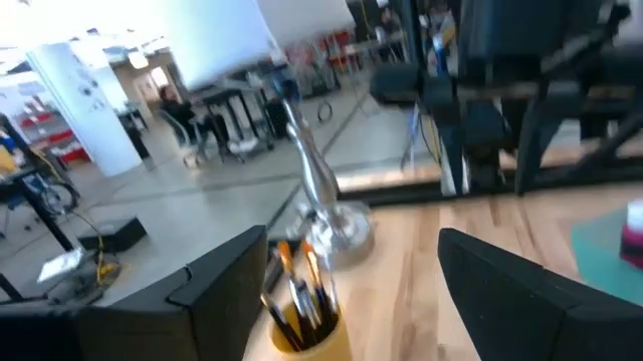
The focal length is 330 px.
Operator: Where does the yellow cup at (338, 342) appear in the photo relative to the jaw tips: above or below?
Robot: The yellow cup at (338, 342) appears below the jaw tips in the photo.
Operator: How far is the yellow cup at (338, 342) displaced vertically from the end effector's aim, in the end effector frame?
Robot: Jog 7.8 inches down.
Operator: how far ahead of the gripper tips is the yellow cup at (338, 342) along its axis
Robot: Around 5.8 inches forward.
